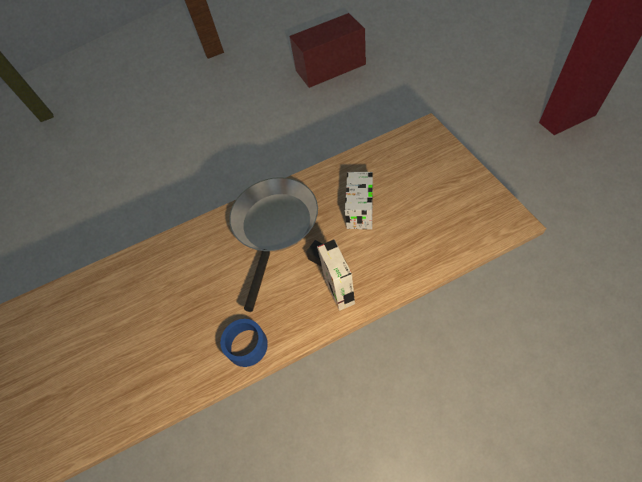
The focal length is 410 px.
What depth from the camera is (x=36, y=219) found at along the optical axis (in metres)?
2.171

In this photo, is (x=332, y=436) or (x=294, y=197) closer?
(x=294, y=197)

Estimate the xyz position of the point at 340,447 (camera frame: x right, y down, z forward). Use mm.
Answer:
(69, 721, 1435)

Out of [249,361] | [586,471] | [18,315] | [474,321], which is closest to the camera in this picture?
[249,361]

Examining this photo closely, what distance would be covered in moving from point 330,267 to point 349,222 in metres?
0.243

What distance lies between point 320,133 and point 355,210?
4.459 ft

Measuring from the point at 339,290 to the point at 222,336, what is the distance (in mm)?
283

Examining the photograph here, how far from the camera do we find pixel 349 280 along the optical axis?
86.3 cm

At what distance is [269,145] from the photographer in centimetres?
226.4

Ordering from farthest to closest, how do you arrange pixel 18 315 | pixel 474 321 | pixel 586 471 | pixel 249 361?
1. pixel 474 321
2. pixel 586 471
3. pixel 18 315
4. pixel 249 361

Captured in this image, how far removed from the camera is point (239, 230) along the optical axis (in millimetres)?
1101

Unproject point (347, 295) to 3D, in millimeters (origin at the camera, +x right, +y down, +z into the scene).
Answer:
(58, 121, 916)

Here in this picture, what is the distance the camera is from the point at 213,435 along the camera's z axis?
150.3 centimetres

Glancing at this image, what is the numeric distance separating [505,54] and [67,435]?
2.740 meters

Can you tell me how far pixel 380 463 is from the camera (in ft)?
4.577

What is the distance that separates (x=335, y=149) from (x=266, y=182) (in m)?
1.108

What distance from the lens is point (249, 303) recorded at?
36.43 inches

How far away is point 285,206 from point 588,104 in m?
1.717

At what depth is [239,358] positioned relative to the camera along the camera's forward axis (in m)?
0.887

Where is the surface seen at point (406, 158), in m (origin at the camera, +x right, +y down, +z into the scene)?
(0.250, -0.240, 1.196)

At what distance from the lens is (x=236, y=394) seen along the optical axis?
1.573 metres

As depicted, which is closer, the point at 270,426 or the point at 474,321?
the point at 270,426
